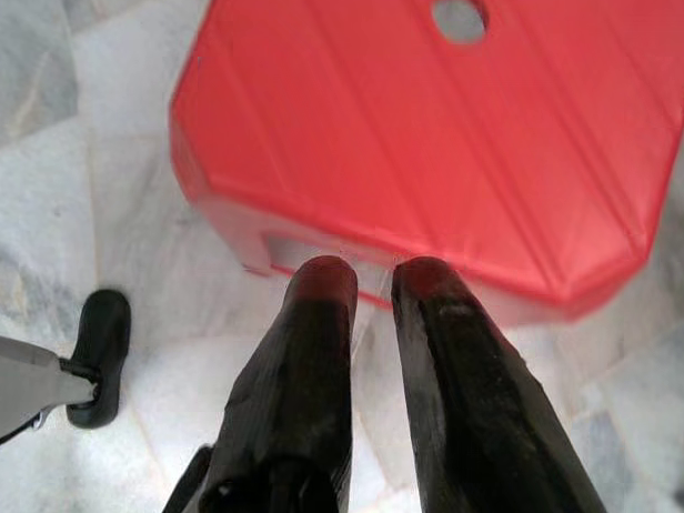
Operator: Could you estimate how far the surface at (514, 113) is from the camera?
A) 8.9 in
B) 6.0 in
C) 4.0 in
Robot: A
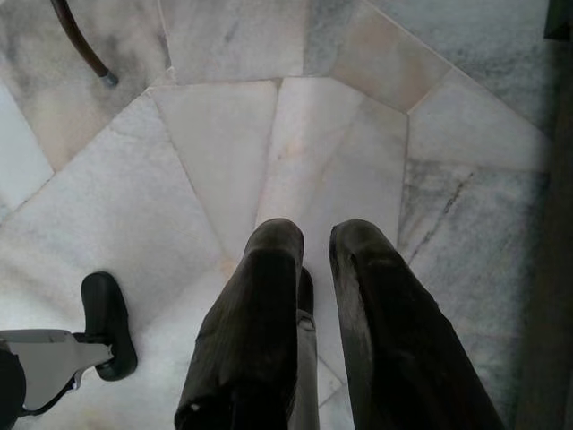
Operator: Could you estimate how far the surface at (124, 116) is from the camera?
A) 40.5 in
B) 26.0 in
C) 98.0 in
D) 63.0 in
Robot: B
